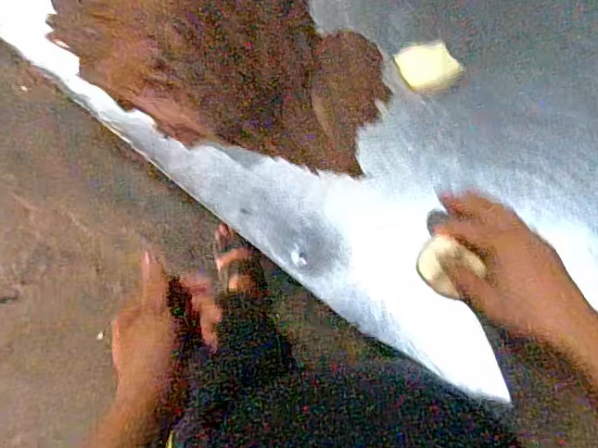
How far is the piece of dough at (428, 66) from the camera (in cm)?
53.9
